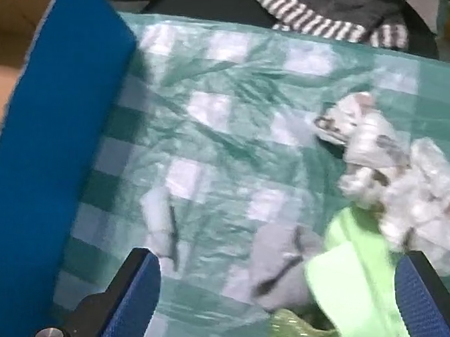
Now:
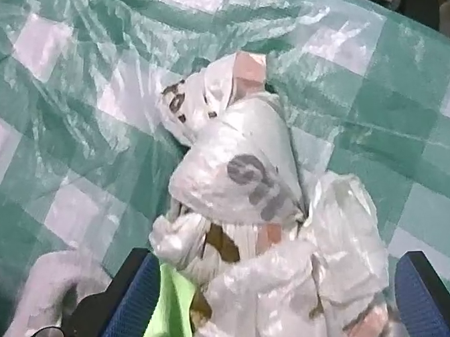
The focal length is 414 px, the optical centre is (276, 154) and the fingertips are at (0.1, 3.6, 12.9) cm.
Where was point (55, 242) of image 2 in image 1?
[259, 224]
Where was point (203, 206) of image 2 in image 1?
[368, 162]
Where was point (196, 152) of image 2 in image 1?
[357, 140]
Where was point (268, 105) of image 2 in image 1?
[380, 114]
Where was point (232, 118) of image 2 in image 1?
[368, 121]
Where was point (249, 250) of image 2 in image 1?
[393, 178]
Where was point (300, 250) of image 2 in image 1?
[416, 172]
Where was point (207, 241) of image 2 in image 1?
[373, 179]
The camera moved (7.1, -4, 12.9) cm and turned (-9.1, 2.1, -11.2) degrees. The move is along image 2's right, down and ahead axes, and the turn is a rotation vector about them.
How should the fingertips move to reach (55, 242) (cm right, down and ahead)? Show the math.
Match in image 1: (259, 224)
Lens distortion: too large to triangulate
Estimated depth ~ 16.4 cm
Right of the camera ~ -9.9 cm
Down from the camera ~ 4.0 cm
Offset = (right, down, depth) - fingertips = (-9.9, 4.0, 16.4) - (0.1, 3.6, 12.9) = (-10.0, 0.4, 3.5) cm
Would closing now pinch that exact spot? no
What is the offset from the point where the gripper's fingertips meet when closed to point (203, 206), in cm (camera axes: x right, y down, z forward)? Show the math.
Match in image 1: (368, 162)
Lens distortion: small
Without the rotation = (368, 162) rotated by (9.1, -2.1, 11.2) degrees = (356, 113)
Disparity in x = 356 - 203 = 153 px
Pixels from centre = 356 - 276 = 80 px
Depth = (focal length * move right - pixels from centre * move ahead) / disparity = (414 * 7.1 - 80 * 12.9) / 153 = (2939.4 - 1032) / 153 = 1907.4 / 153 = 12.5 cm
Right of the camera = (x - centre x) * depth / focal length = (203 - 276) * 12.5 / 414 = -2.2 cm
Down from the camera = (y - centre y) * depth / focal length = (206 - 154) * 12.5 / 414 = 1.6 cm
Offset = (right, down, depth) - fingertips = (-2.2, 1.6, 12.5) - (0.1, 3.6, 12.9) = (-2.3, -2.0, -0.4) cm
Would closing now pinch that exact spot? no
